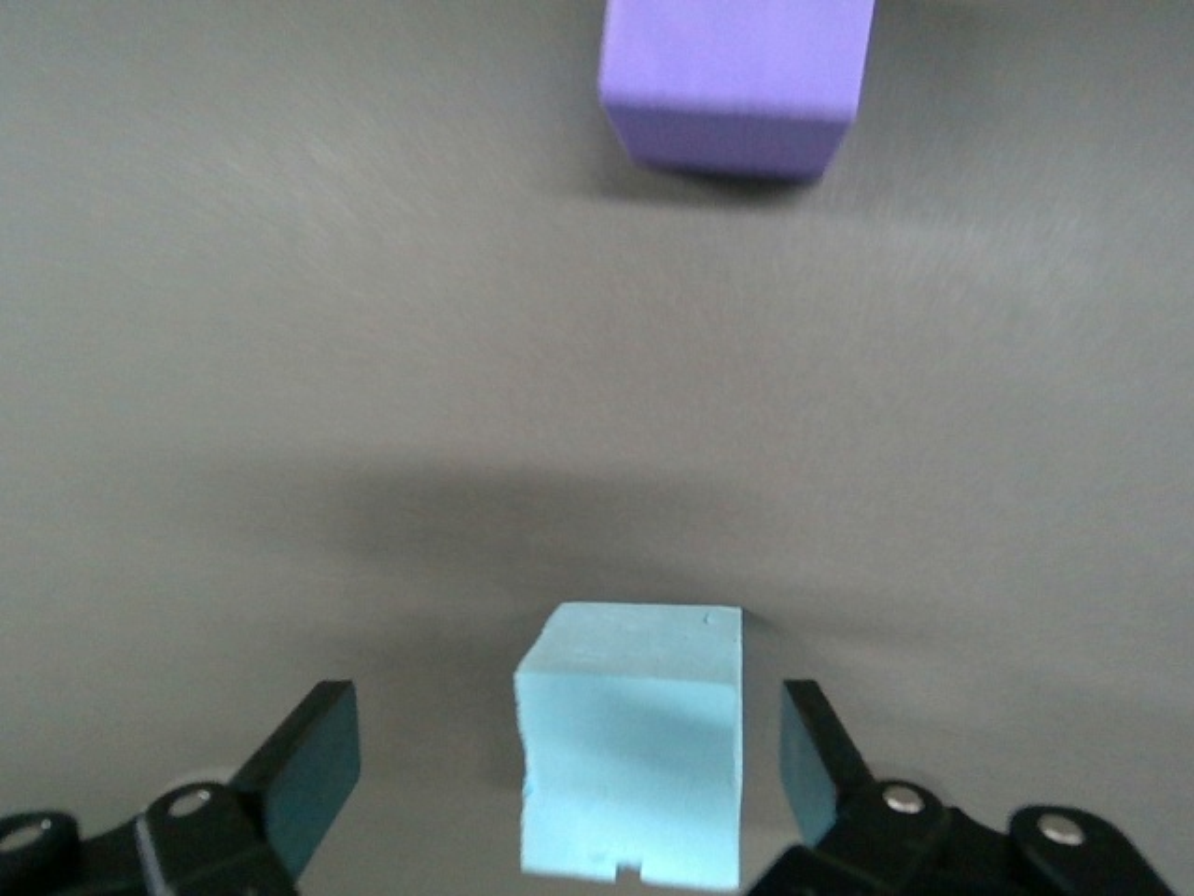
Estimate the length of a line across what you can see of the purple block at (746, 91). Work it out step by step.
True size ≈ 6.2 cm
Endpoints: (599, 91), (860, 91)
Apparent size = 860 − 599 = 261 px
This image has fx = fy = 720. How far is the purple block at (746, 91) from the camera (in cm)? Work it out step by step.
Depth = focal length × true size / apparent size = 720 × 6.2 / 261 = 17.1 cm
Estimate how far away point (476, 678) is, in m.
0.26
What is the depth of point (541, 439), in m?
0.25
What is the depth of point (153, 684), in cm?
28.4
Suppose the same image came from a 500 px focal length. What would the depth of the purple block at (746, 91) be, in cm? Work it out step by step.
Depth = focal length × true size / apparent size = 500 × 6.2 / 261 = 11.9 cm
